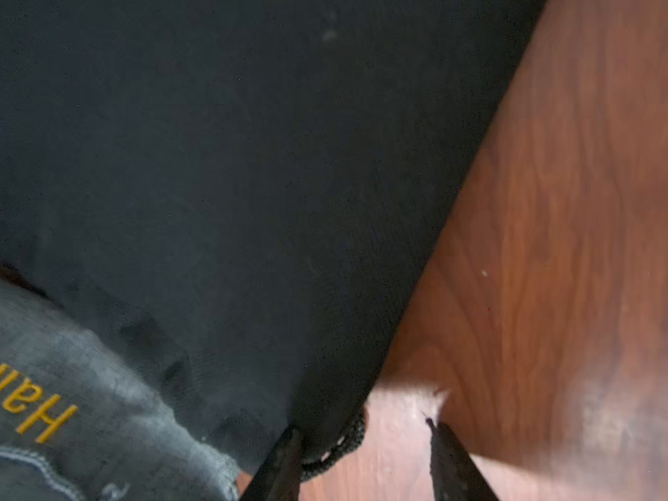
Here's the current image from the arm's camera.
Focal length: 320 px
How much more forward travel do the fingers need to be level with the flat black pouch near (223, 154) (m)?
0.032 m

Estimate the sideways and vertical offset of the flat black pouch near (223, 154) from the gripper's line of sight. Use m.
0.043 m to the left / 0.073 m up

